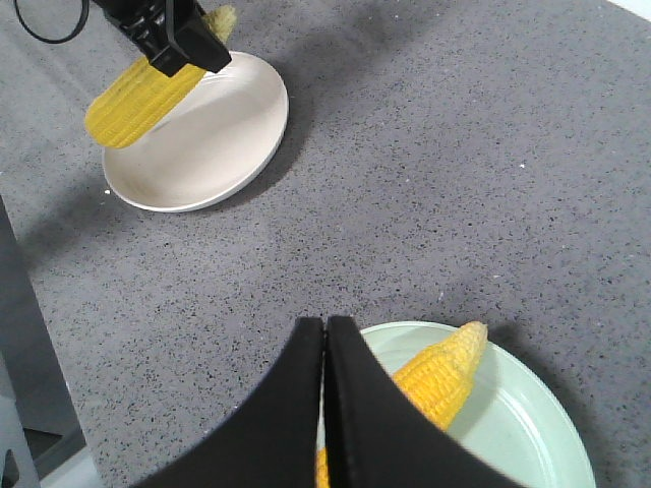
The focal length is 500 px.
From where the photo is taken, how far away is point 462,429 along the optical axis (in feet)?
1.041

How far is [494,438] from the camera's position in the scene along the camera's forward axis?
309 mm

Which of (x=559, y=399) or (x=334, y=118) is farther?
(x=334, y=118)

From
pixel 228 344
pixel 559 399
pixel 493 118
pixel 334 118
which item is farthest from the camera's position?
pixel 334 118

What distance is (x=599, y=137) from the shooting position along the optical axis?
404 millimetres

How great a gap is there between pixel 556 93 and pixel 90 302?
44.6 cm

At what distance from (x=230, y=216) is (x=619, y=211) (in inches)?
12.31

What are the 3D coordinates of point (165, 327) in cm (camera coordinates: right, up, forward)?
(-13.3, -8.2, 41.5)

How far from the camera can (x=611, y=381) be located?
0.315 meters

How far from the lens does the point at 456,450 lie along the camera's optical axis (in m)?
0.067

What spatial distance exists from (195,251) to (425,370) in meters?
0.236

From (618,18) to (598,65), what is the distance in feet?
0.199

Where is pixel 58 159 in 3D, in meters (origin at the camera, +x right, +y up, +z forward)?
(-0.295, 0.077, 0.557)

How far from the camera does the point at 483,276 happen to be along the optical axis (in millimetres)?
371

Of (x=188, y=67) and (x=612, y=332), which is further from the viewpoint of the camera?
(x=188, y=67)

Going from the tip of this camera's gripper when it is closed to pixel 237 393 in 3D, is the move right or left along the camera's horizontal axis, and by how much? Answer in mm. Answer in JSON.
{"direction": "left", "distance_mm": 66}

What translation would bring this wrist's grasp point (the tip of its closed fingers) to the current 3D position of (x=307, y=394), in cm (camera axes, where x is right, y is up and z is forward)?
(-0.3, 0.3, -3.8)

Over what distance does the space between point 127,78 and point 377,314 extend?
287mm

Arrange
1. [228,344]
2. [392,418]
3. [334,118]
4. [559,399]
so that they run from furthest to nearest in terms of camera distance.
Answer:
[334,118]
[228,344]
[559,399]
[392,418]

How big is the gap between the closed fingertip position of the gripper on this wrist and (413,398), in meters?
0.194

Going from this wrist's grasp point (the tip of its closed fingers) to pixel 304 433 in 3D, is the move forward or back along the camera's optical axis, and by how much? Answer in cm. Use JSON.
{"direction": "back", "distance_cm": 5.0}

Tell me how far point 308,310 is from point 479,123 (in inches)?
8.64

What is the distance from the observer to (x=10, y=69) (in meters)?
0.667

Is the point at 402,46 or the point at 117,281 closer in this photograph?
the point at 117,281

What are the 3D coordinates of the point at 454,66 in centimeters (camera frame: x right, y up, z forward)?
(12.0, 15.4, 48.1)

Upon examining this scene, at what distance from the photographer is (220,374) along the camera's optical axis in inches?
15.05

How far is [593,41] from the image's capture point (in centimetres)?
45.4
